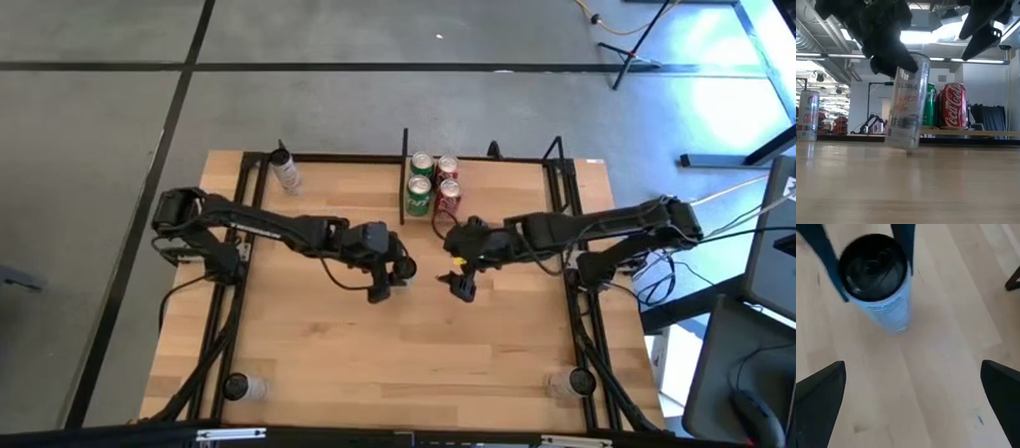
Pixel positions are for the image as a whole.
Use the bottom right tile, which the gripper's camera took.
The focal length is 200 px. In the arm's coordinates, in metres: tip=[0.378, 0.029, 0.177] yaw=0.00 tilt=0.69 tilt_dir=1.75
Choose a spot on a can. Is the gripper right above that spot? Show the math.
Can: at (876, 283)
Where the gripper would land: (922, 388)
Error right in the image ~ -0.028 m
Error up in the image ~ 0.070 m
Image right, in the arm's axes = (cos(yaw), sin(yaw)) = (cos(0.00), sin(0.00)) = (1.000, 0.000)
Image up, in the arm's axes = (-sin(yaw), cos(yaw)) = (0.000, 1.000)
Move = error right * image right + error up * image up = -0.028 * (1.000, 0.000) + 0.070 * (0.000, 1.000) = (-0.028, 0.070) m
Goal = tip + move = (0.378, 0.029) + (-0.028, 0.070) = (0.350, 0.099) m
Distance to move = sqrt((-0.028)**2 + 0.070**2) = 0.075 m
Lined up (within 0.02 m)? 0.075 >= 0.02, so no
